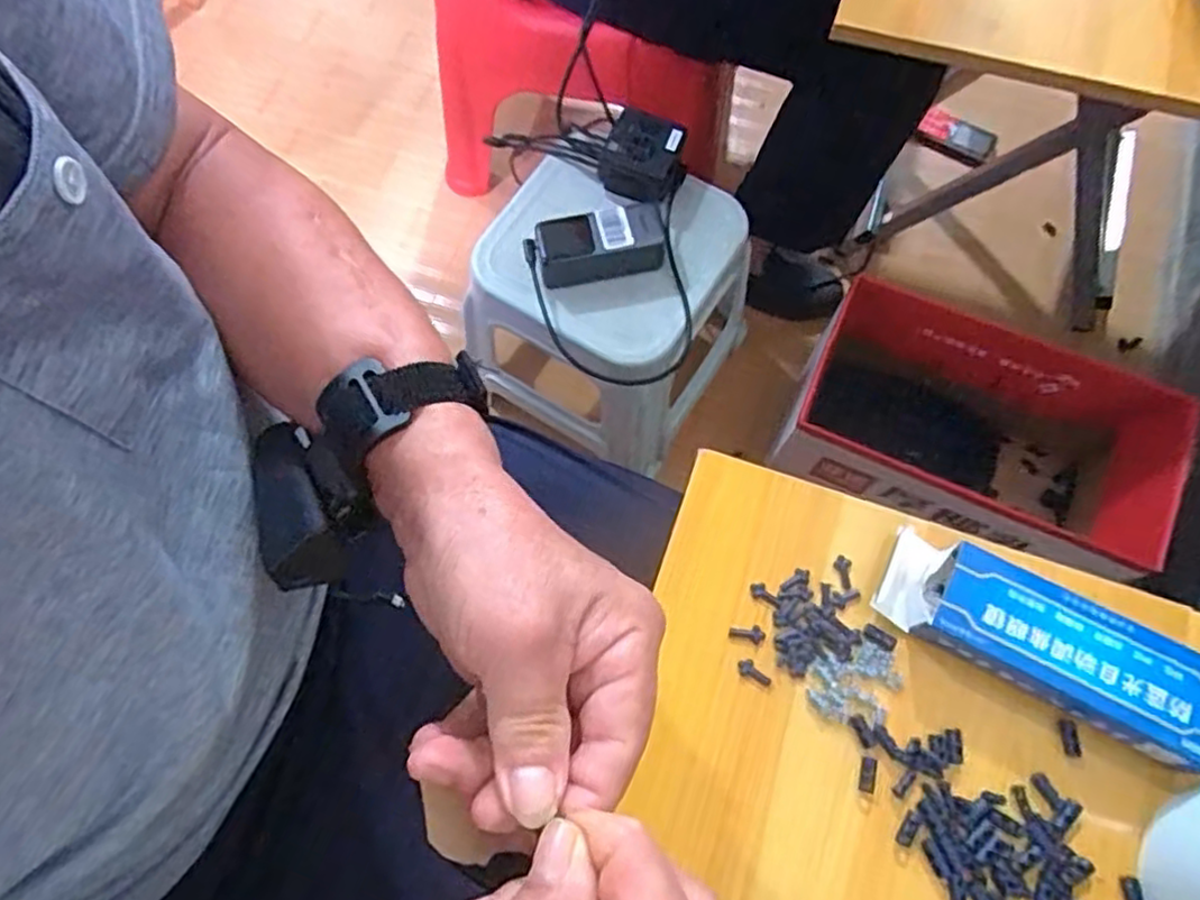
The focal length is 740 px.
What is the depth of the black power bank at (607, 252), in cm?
77.5
